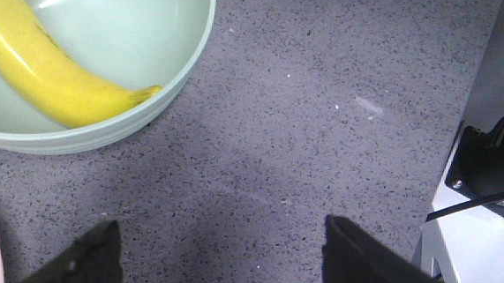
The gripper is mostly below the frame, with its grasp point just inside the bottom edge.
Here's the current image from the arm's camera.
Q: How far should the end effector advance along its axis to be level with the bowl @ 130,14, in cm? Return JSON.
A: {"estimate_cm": 25.5}
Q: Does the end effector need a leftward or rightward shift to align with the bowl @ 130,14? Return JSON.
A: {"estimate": "left"}
